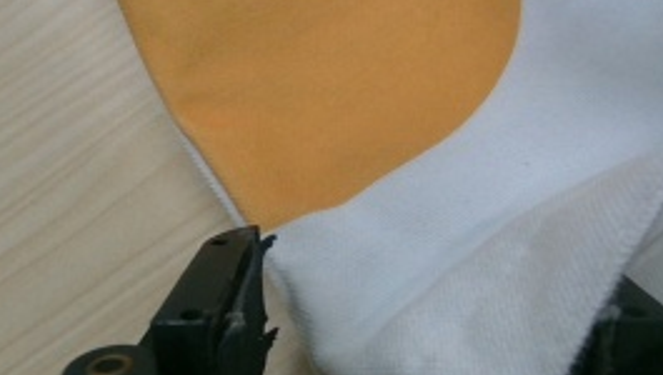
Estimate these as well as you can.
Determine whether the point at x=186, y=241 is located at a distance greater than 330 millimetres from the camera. No
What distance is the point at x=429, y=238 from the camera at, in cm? 11.2 centimetres
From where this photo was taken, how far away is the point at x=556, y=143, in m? 0.123 metres
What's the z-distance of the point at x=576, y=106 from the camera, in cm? 12.9 centimetres
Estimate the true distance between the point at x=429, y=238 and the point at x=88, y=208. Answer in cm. 10.7 centimetres
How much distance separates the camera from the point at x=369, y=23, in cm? 17.3 centimetres
